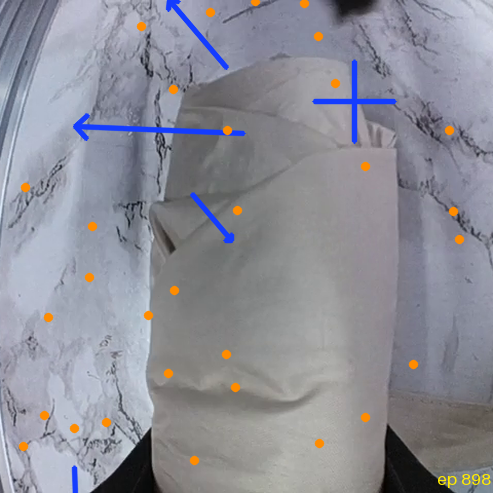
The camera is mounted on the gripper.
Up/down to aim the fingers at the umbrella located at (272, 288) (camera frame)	Up.
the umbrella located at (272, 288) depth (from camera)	0.058 m.
